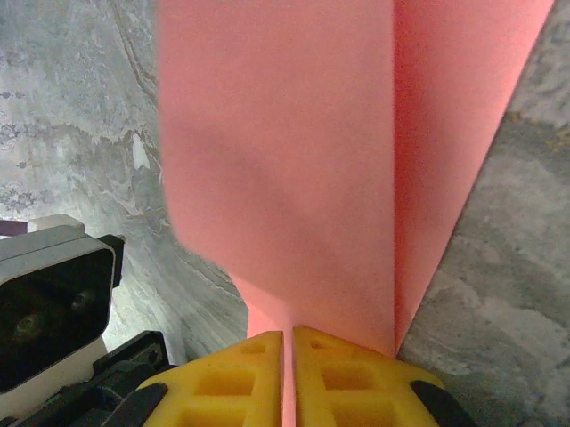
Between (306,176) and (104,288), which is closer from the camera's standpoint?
(306,176)

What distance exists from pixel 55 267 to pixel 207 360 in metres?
0.066

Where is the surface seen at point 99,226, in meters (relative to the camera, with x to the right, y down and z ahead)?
(-0.147, 0.010, 0.272)

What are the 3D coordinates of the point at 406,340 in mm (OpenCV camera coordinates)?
(25, 26, 71)

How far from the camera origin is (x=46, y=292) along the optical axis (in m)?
0.107

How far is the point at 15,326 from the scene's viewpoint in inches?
4.00

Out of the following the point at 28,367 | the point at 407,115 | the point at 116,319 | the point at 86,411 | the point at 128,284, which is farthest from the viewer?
the point at 116,319

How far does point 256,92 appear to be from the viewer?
3.57 inches

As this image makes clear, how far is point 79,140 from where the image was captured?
0.262 metres

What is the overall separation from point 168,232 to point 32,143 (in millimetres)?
471

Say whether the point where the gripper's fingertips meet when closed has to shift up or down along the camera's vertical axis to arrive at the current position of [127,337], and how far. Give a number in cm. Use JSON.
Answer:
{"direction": "down", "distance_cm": 6.3}

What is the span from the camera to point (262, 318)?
0.110m

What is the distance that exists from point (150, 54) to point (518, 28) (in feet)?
0.426

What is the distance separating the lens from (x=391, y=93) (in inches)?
2.42

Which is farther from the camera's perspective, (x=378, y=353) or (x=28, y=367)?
(x=28, y=367)

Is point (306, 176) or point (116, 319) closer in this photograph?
point (306, 176)

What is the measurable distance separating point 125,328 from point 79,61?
19.7cm

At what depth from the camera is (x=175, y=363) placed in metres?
0.195

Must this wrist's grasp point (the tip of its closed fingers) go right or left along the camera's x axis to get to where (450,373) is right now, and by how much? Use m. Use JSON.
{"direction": "right", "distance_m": 0.030}

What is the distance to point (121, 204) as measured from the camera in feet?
0.691

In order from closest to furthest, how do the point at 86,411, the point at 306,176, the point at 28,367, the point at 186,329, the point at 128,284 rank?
1. the point at 306,176
2. the point at 28,367
3. the point at 86,411
4. the point at 186,329
5. the point at 128,284

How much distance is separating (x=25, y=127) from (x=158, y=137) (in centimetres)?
51.2

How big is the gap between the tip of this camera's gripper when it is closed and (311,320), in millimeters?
10

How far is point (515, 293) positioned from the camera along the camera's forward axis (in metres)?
0.054

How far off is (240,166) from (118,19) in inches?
4.30

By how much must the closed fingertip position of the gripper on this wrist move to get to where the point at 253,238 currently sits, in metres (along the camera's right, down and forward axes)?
(-0.011, -0.028, 0.011)

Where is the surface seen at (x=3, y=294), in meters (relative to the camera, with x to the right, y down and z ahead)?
(-0.078, 0.022, 0.095)
